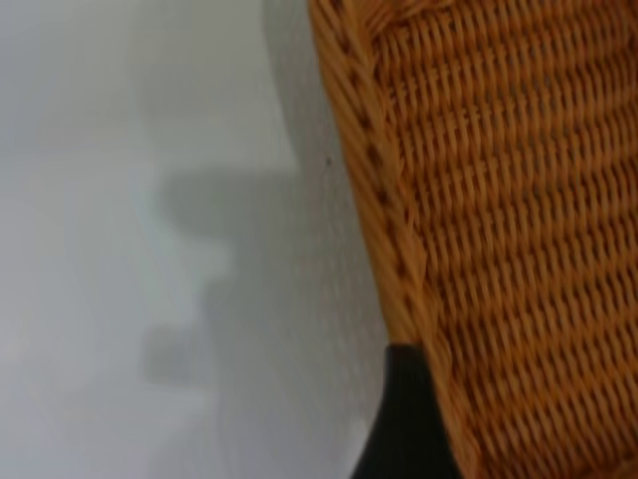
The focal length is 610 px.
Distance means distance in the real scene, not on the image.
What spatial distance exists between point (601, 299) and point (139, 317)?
222 mm

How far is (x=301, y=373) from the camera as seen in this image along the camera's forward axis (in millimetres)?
295

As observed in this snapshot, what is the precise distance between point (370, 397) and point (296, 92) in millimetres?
153

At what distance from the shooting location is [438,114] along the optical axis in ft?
0.95

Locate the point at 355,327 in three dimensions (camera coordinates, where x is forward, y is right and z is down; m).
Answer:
(0.297, 0.014, 0.040)

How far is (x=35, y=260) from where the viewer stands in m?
0.29

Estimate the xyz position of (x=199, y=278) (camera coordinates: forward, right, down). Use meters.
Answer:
(0.292, -0.060, 0.015)

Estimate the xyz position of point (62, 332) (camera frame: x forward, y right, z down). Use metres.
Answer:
(0.287, -0.123, 0.040)

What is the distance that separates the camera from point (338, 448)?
29.5cm

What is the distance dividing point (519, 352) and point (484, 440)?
45mm

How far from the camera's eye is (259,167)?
0.971 ft

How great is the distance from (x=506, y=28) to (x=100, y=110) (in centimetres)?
19.8

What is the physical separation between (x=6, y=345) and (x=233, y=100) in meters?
0.16

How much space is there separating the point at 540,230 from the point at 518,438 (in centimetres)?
10.0

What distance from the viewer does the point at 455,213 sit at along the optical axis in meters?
0.29

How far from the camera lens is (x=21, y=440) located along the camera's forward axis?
0.935 ft

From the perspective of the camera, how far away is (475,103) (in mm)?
293

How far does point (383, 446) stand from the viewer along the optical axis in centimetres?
8.9
